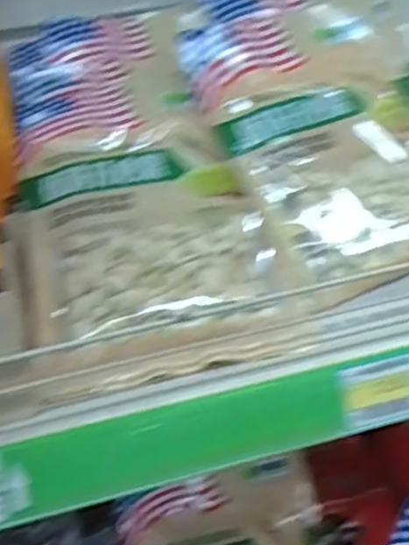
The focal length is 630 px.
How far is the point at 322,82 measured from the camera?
49.4 centimetres

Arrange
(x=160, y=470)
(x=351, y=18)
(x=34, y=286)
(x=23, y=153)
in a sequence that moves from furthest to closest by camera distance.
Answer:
1. (x=351, y=18)
2. (x=23, y=153)
3. (x=34, y=286)
4. (x=160, y=470)

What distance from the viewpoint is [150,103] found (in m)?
0.500

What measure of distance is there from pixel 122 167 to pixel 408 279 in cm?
21.4

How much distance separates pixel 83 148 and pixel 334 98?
0.195 m

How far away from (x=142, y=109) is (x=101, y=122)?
1.37 inches

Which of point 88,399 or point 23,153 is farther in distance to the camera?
point 23,153

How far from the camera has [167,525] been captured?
57.8cm

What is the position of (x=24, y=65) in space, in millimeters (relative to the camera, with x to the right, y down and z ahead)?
(-157, -181, 540)

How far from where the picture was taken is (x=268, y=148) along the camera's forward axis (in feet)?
1.528

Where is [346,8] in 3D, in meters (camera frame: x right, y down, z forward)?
(0.119, -0.222, 0.530)

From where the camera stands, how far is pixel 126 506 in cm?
58.1

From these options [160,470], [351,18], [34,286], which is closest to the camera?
[160,470]

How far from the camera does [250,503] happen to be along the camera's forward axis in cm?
59.1

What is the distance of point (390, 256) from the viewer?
1.456 feet

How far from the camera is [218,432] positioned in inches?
14.90

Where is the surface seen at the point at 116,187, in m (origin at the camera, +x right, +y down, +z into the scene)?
(-0.062, -0.060, 0.446)

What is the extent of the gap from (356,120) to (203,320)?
7.95 inches

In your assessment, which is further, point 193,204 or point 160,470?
point 193,204

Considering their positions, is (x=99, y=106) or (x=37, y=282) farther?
(x=99, y=106)

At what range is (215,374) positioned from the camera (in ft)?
1.268

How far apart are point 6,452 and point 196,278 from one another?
158 mm

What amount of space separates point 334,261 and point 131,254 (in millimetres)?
138
